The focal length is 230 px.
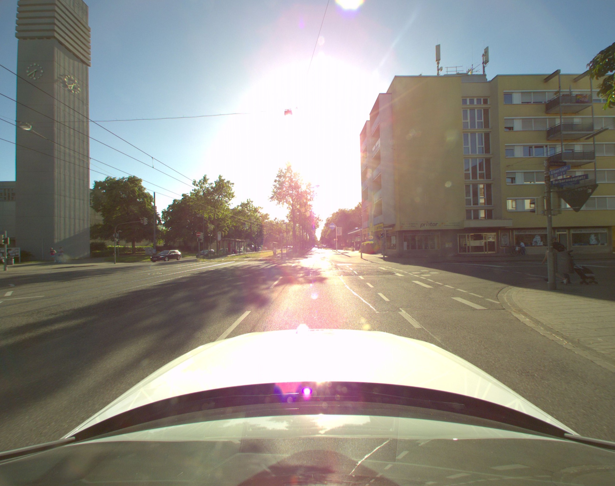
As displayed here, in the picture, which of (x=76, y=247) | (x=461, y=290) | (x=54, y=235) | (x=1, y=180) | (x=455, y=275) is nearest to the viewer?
(x=461, y=290)

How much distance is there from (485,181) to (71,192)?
55.8m

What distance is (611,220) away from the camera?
25935mm

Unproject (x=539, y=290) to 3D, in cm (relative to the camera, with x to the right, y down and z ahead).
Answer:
(684, 144, 692)

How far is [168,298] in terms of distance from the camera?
664 cm

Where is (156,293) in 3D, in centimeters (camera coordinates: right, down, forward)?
(-491, 162, 729)

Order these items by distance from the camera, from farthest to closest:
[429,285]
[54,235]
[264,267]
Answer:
[54,235] > [264,267] > [429,285]

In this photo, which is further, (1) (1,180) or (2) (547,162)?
(1) (1,180)

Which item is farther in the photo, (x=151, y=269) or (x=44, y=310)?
(x=151, y=269)

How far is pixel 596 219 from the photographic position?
84.9ft

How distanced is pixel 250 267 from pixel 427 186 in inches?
832

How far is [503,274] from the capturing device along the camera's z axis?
1049 cm

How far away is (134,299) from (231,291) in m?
2.60

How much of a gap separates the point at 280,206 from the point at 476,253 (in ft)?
87.6

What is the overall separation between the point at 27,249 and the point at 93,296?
3969 centimetres

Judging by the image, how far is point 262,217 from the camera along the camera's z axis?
6028 centimetres

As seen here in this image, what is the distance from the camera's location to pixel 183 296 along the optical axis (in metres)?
6.79

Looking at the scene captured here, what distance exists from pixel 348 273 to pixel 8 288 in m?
13.9

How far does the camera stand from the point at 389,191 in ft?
87.3

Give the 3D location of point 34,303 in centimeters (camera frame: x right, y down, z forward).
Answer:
(-752, 167, 624)

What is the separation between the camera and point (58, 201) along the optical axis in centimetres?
3190

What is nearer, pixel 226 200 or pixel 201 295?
pixel 201 295

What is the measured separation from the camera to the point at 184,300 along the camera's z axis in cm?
630
